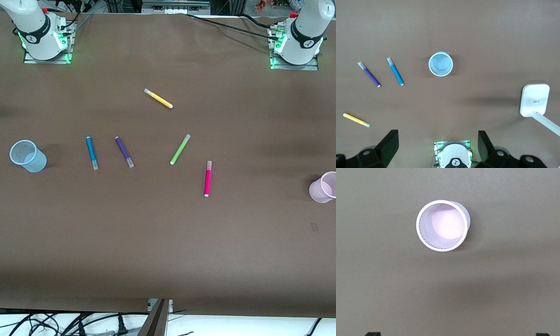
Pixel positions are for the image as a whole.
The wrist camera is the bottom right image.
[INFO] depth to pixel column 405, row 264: 0.584 m
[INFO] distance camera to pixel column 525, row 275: 0.548 m
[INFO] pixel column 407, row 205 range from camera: 0.553 m
